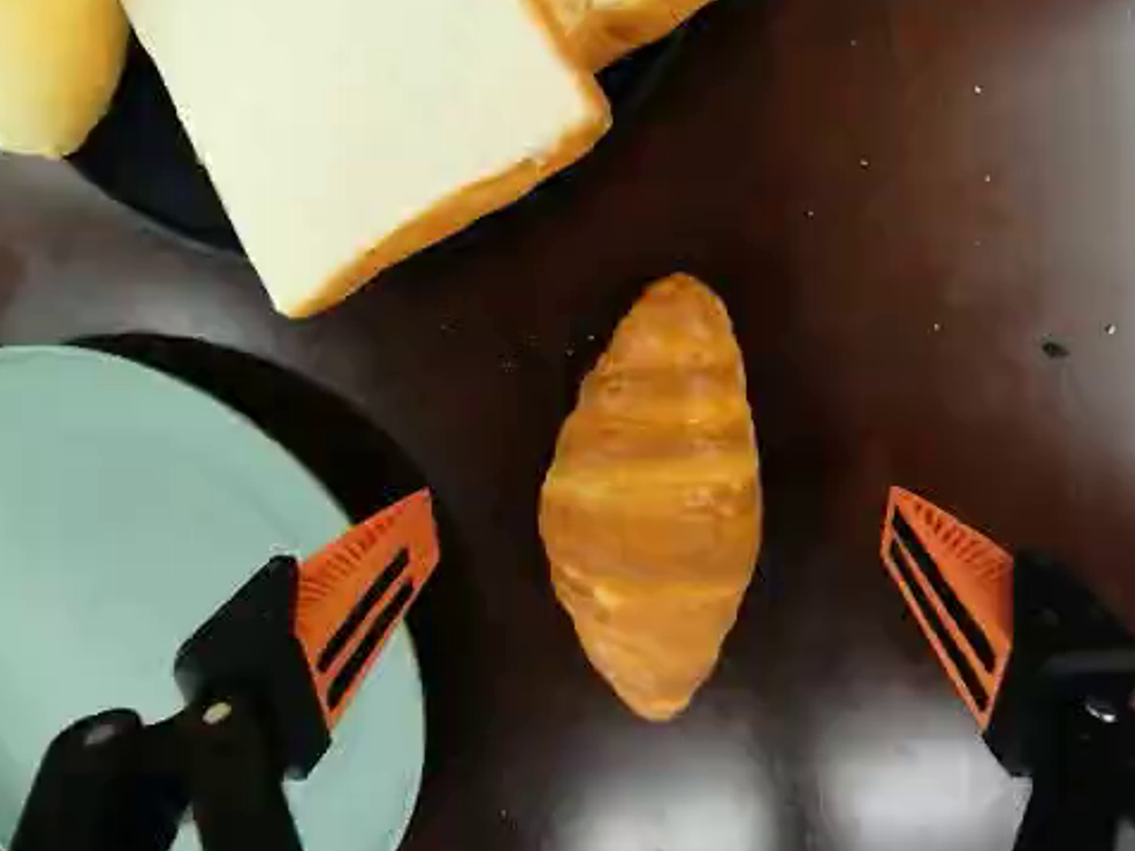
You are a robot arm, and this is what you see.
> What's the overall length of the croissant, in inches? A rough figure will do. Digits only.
5
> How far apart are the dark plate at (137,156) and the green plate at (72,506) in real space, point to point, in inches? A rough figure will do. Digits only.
5
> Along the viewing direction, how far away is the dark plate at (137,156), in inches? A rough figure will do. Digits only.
7
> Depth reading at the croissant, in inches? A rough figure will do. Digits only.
6
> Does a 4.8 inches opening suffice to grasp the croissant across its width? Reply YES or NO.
YES
